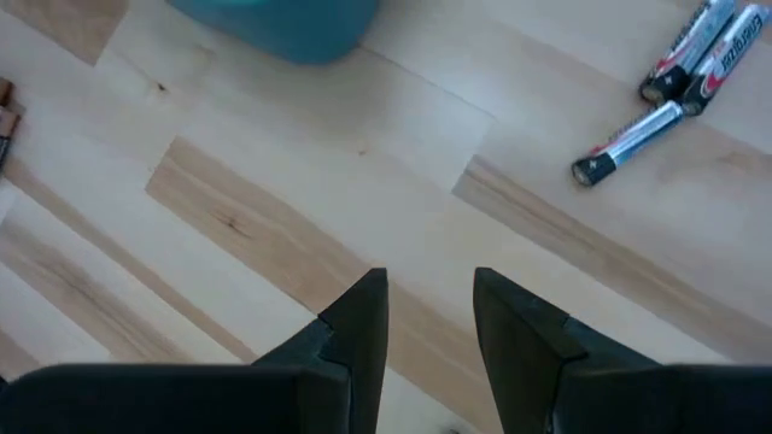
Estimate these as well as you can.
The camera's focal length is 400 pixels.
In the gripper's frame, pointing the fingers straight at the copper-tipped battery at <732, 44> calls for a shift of 0.138 meters to the right and 0.068 meters up.
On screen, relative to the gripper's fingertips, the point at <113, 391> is lower.
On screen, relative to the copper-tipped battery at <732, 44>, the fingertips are lower.
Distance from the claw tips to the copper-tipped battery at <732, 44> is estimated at 0.178 meters.
